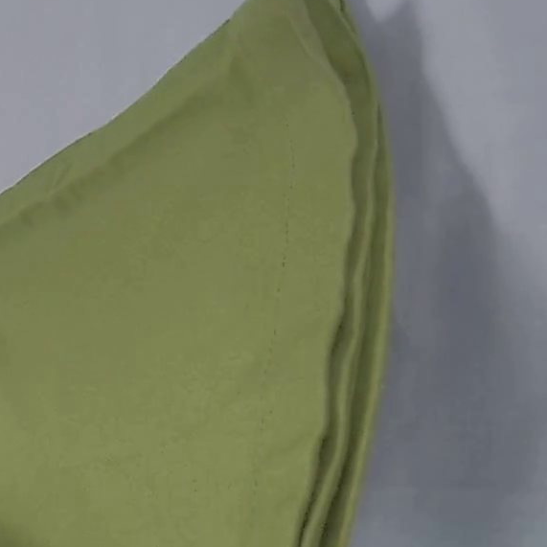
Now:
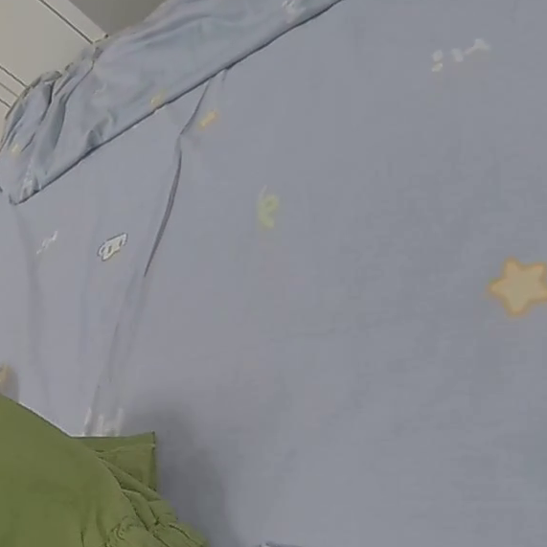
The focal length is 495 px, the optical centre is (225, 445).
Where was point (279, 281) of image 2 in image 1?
[49, 22]
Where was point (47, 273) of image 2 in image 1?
out of view
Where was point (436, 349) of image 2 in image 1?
[172, 3]
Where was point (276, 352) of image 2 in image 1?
[46, 85]
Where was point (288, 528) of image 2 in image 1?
hidden
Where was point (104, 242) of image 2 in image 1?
out of view
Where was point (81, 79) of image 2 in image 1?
out of view
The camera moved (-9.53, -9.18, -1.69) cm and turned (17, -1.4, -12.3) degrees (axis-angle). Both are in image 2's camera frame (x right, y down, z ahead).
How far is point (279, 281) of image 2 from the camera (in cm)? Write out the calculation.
Same point in image 1: (49, 22)
Lens distortion: too large to triangulate
Depth by eye ~ 34.7 cm
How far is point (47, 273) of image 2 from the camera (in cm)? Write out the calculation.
Same point in image 1: out of view, so can't triangulate
Depth by eye ~ 65.6 cm
